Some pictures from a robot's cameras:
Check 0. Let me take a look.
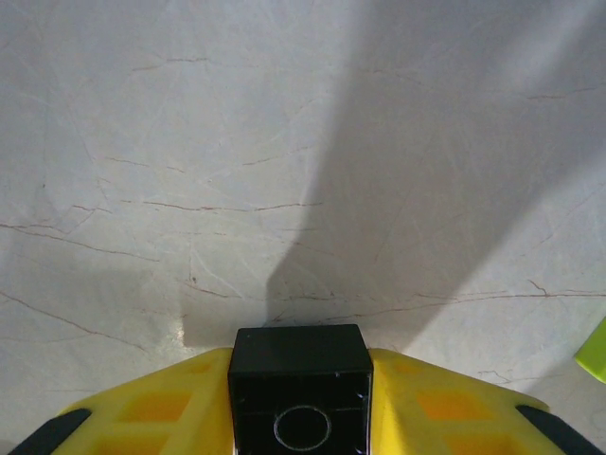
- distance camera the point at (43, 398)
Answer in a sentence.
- From the lens, the point at (43, 398) is about 0.107 m away.
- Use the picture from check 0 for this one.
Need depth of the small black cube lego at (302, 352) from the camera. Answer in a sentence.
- Measured from the camera, the small black cube lego at (302, 352) is 0.086 m away.
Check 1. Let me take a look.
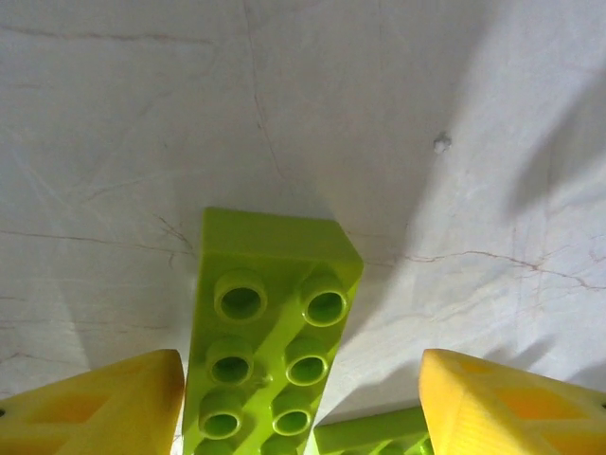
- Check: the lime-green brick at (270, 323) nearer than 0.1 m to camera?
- yes
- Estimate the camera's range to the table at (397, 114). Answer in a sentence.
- The table at (397, 114) appears at a camera distance of 0.080 m.
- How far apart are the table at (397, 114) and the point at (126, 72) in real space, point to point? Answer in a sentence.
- From the table at (397, 114) to the point at (126, 72) it is 0.054 m.
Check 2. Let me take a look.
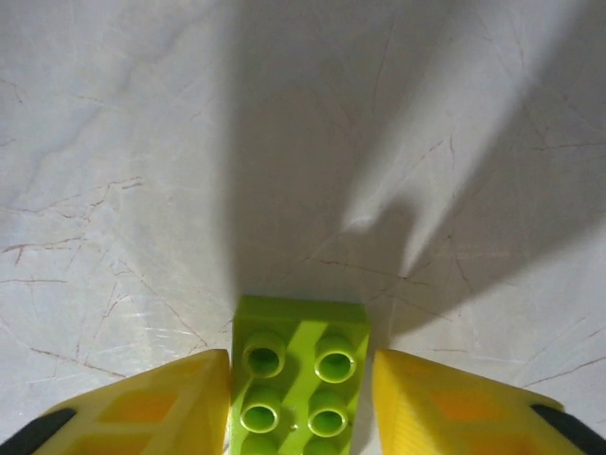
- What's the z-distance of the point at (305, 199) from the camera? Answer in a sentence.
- The range from the camera to the point at (305, 199) is 0.085 m.
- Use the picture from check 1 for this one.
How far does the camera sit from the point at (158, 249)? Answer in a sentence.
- In camera coordinates, the point at (158, 249) has a depth of 0.083 m.
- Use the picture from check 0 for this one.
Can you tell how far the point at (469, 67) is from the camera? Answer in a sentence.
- Seen from the camera, the point at (469, 67) lies at a depth of 0.087 m.
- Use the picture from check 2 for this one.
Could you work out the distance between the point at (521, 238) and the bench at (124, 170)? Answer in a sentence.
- As the crow flies, the point at (521, 238) to the bench at (124, 170) is 0.093 m.
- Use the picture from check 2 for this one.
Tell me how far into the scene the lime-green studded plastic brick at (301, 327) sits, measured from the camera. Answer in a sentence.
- Measured from the camera, the lime-green studded plastic brick at (301, 327) is 0.086 m away.
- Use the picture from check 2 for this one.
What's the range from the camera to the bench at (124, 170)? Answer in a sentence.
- The bench at (124, 170) appears at a camera distance of 0.082 m.
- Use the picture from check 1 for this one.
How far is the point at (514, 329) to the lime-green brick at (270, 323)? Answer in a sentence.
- The point at (514, 329) and the lime-green brick at (270, 323) sit about 0.089 m from each other.
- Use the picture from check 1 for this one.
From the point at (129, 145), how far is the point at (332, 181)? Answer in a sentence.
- A straight line from the point at (129, 145) to the point at (332, 181) would be 0.043 m long.
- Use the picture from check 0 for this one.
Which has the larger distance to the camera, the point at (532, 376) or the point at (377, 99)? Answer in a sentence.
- Of the point at (532, 376) and the point at (377, 99), the one with the larger depth is the point at (532, 376).
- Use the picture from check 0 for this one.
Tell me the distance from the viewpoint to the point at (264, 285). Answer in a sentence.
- The point at (264, 285) lies at roughly 0.100 m from the camera.
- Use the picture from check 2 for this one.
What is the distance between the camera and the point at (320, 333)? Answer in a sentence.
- The point at (320, 333) sits 0.086 m from the camera.
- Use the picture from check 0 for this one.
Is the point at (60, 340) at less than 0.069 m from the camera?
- no
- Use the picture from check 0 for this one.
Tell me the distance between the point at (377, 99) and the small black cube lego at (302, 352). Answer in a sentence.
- The real-world distance between the point at (377, 99) and the small black cube lego at (302, 352) is approximately 0.062 m.
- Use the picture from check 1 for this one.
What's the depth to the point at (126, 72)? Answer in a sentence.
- Relative to the camera, the point at (126, 72) sits at a depth of 0.066 m.
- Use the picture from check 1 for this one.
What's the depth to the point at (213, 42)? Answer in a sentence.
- Relative to the camera, the point at (213, 42) sits at a depth of 0.067 m.
